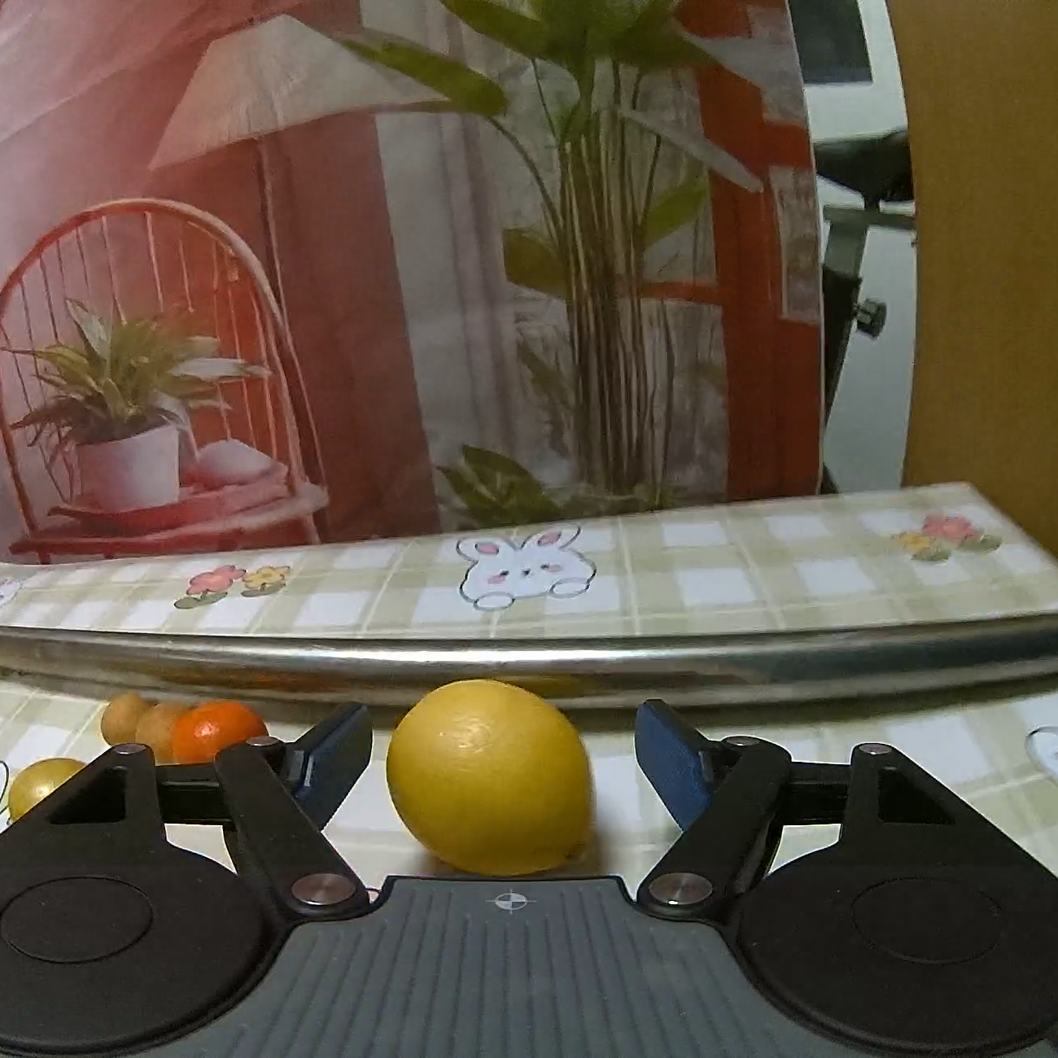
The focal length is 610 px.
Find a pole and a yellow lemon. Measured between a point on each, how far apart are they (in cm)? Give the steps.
Pole: at (452, 657), depth: about 22.7 cm
Yellow lemon: at (490, 773), depth: about 15.3 cm
Difference in the image plane: about 2.6 cm
Depth difference = 22.7 - 15.3 = 7.4 cm
Distance = sqrt(difference in the image plane^2 + depth difference^2) = sqrt(2.6^2 + 7.4^2) = 7.8 cm
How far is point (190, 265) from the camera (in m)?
0.48
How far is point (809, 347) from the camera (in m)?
0.52
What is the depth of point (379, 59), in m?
0.39
